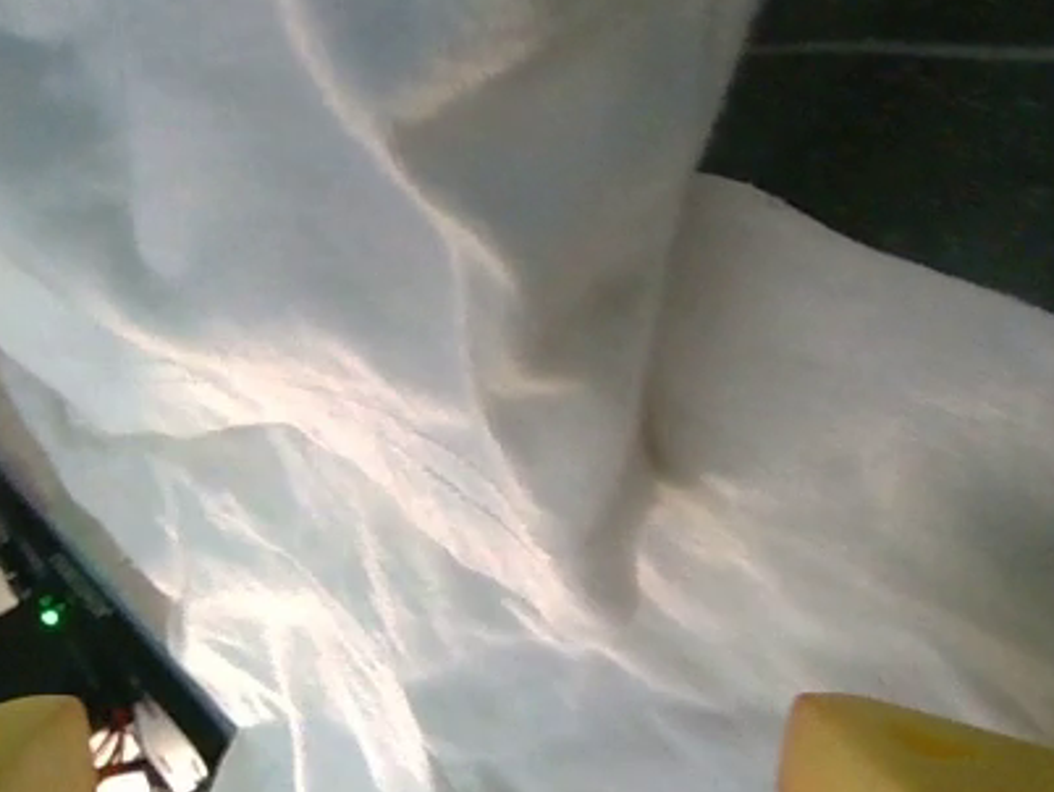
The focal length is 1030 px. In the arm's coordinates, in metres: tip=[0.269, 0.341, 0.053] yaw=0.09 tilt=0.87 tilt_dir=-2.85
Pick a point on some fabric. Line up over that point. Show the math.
Fabric: at (525, 455)
Spot straight below the gripper: (713, 535)
Gap right in the picture ≈ -0.012 m
Gap up in the picture ≈ 0.015 m
Picture right, in the arm's axes = (cos(yaw), sin(yaw)) = (cos(0.09), sin(0.09)) = (0.996, 0.090)
Picture up, in the arm's axes = (-sin(yaw), cos(yaw)) = (-0.090, 0.996)
Move = gap right × picture right + gap up × picture up = -0.012 × (0.996, 0.090) + 0.015 × (-0.090, 0.996) = (-0.013, 0.014) m
Target = tip + move = (0.269, 0.341) + (-0.013, 0.014) = (0.256, 0.355) m
Distance to move = √((-0.013)² + 0.014²) = 0.019 m
Lined up before moving (within 0.02 m)? 0.019 < 0.02, so yes
